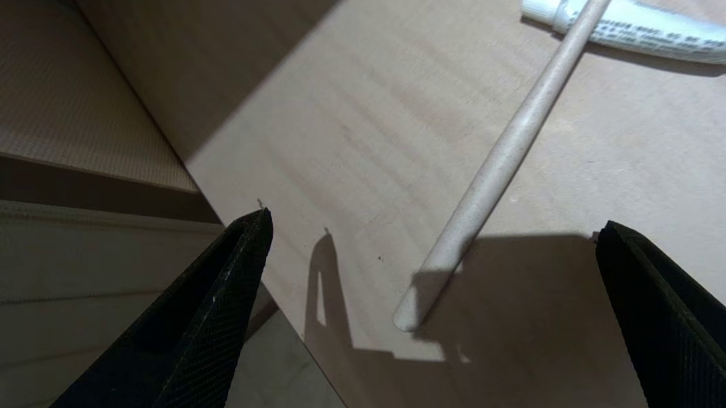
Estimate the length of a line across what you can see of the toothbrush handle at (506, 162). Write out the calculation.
Actual span ≈ 1.1 cm
Edge pixels: (489, 152), (517, 169)
Span in the image = √((517 - 489)² + (169 - 152)²) = 33 px
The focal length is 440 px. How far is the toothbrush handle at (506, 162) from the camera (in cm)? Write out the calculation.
Distance = focal length × actual span / span in the image = 440 × 1.1 / 33 = 14.7 cm
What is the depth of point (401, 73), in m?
0.155
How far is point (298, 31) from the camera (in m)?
0.167
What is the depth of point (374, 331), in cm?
15.6
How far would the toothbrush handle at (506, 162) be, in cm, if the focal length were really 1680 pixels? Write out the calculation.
Distance = focal length × actual span / span in the image = 1680 × 1.1 / 33 = 56.0 cm
